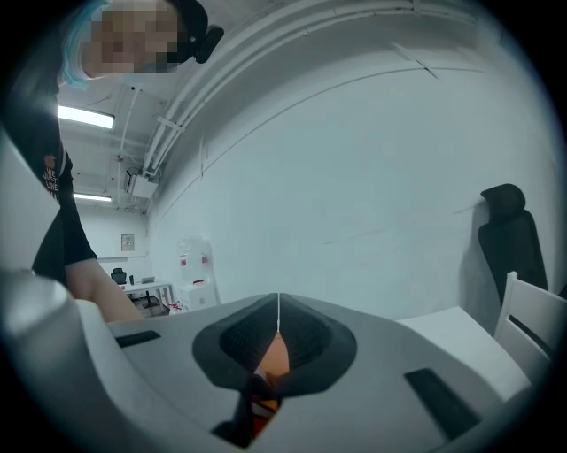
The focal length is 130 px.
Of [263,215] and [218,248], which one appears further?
[218,248]

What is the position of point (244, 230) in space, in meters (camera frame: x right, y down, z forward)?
(-0.294, 0.045, 1.019)

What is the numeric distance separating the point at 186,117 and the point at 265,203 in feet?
5.23

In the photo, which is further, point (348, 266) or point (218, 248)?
point (218, 248)

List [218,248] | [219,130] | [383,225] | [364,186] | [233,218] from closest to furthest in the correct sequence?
[383,225] < [364,186] < [233,218] < [218,248] < [219,130]

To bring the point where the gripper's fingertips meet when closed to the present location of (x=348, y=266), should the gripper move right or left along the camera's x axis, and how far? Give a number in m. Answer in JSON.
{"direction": "right", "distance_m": 0.350}

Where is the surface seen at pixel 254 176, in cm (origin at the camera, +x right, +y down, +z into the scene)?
(-22.0, -38.0, 100.7)

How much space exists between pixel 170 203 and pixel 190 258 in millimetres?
1733

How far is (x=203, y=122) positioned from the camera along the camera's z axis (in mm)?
1744

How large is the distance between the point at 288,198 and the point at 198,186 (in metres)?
1.30

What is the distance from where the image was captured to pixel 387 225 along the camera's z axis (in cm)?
55.9

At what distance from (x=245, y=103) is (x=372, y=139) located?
144.6 centimetres

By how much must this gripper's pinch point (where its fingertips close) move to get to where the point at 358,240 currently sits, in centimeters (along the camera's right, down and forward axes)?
(39.1, 2.6, 52.0)

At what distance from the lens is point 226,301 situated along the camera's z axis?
1.10 meters

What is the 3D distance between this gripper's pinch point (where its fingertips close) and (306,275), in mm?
703

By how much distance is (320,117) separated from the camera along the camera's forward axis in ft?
2.50

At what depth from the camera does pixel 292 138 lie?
0.86 metres

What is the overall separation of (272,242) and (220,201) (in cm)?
71.9

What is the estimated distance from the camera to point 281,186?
87.8cm

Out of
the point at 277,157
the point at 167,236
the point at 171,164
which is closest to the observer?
the point at 277,157

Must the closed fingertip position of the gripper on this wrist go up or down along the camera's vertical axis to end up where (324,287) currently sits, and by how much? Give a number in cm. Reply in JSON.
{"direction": "down", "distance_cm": 30.1}

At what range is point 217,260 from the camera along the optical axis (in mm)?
1191

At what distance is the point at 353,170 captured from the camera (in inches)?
25.88

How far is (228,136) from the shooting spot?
4.221ft

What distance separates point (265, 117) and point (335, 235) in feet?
3.83

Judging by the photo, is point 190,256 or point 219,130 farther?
point 219,130

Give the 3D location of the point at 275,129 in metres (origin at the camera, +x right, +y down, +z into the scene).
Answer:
(-0.061, -0.766, 0.945)
